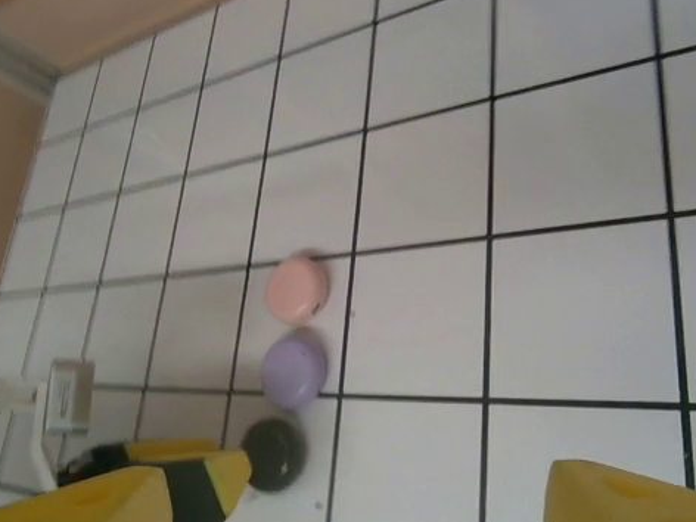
the spot at pixel (465,173) depth from viewpoint (inches) = 15.3
the spot at pixel (328,329) camera range (inches) = 16.0
line length the spot at pixel (465,173) to the spot at pixel (645,279) (inches) = 5.2
depth reading for the spot at pixel (33,267) (inches) = 25.9
distance camera to the spot at pixel (645,279) (inches) = 12.1
